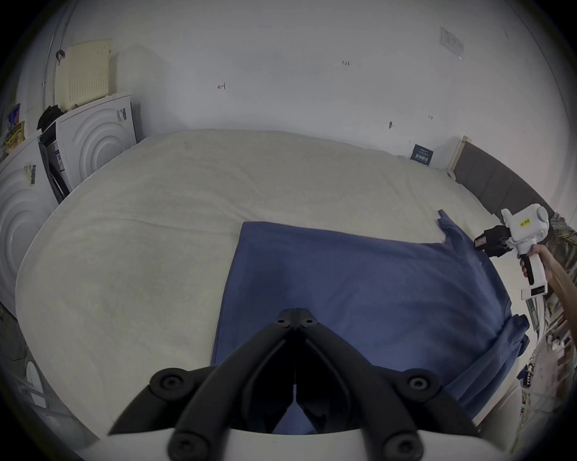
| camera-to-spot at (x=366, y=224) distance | 32.6 centimetres |
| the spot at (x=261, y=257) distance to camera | 24.3 centimetres |
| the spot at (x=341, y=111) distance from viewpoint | 80.1 centimetres |
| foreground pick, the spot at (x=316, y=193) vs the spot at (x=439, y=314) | the spot at (x=439, y=314) |
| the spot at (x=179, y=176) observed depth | 38.3 centimetres |
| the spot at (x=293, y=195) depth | 36.6 centimetres |
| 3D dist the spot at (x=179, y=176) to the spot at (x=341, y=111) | 86.5 centimetres |
